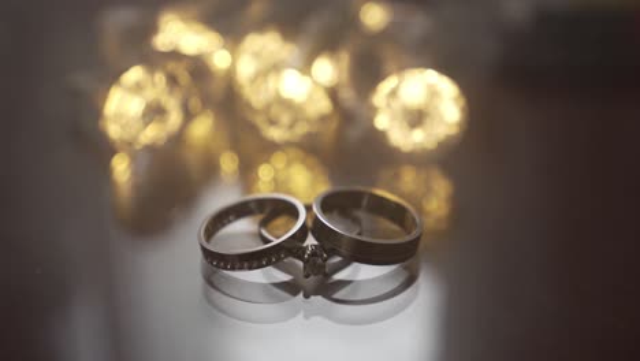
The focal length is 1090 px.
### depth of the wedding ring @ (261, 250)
19.6 cm

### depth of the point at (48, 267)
20.3 cm

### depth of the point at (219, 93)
26.8 cm

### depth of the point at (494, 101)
27.3 cm

